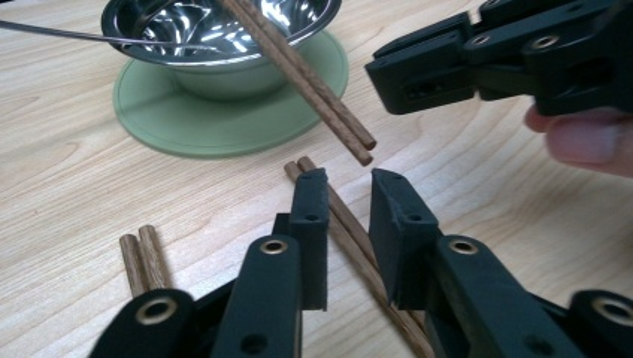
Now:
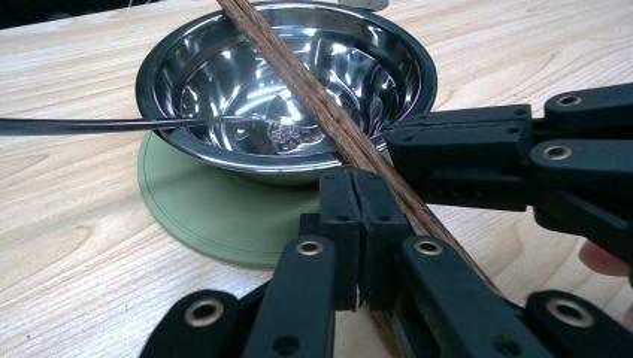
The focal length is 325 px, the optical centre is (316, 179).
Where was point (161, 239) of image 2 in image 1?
[135, 146]
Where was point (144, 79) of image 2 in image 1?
[106, 16]
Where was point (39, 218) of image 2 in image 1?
[36, 139]
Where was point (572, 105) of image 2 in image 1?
moved
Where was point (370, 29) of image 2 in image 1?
out of view
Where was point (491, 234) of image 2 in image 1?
[398, 126]
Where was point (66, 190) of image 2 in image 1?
[56, 119]
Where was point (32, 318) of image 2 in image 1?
[38, 201]
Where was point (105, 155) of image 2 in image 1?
[86, 94]
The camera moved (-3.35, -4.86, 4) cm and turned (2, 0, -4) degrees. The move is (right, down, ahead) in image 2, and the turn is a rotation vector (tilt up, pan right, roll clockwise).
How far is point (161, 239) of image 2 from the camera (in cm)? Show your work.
Match in image 1: (135, 146)
Lens distortion: small
With the camera's turn undone = (135, 146) rotated by (-2, 0, 4) degrees = (138, 145)
Disparity in y = 145 − 239 = -94 px
Pixels from centre = 145 − 179 = -34 px
Depth = (focal length × move down − pixels from centre × move ahead) / disparity = (325 × (-4.86) − (-34) × 4) / (-94) = (-1579.5 − (-136)) / (-94) = -1443.5 / (-94) = 15.4 cm
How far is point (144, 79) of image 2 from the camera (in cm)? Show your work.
Match in image 1: (106, 16)
Lens distortion: small
With the camera's turn undone = (106, 16) rotated by (-2, 0, 4) degrees = (121, 16)
Disparity in y = 16 − 79 = -63 px
Pixels from centre = 16 − 179 = -163 px
Depth = (focal length × move down − pixels from centre × move ahead) / disparity = (325 × (-4.86) − (-163) × 4) / (-63) = (-1579.5 − (-652)) / (-63) = -927.5 / (-63) = 14.7 cm
